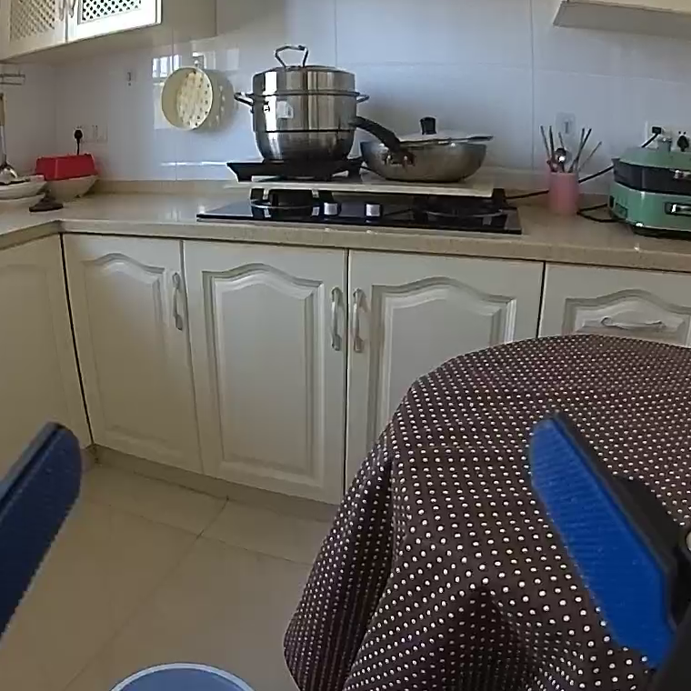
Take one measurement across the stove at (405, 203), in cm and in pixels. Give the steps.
Actual size ≈ 69.0 cm
Edges: (249, 196), (514, 208)
Size in the image = √((514 - 249)² + (208 - 196)²) = 265 px
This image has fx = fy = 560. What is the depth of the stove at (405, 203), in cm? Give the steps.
Depth = focal length · actual size / size in the image = 560 · 69.0 / 265 = 145.8 cm
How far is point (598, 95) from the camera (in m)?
1.36
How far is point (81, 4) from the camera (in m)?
1.55
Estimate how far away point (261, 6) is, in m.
1.66
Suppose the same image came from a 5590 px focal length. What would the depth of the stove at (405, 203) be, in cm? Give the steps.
Depth = focal length · actual size / size in the image = 5590 · 69.0 / 265 = 1455.5 cm
